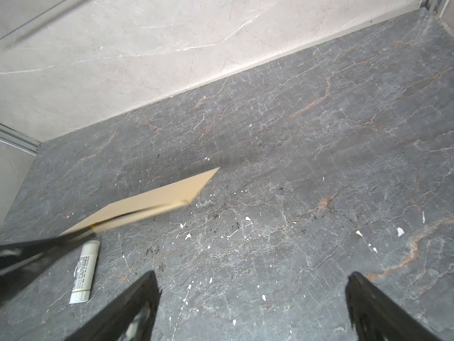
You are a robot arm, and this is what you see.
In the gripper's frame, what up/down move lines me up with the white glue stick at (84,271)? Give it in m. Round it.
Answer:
Down by 0.22m.
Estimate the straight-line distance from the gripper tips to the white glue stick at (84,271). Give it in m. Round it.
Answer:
0.41m.
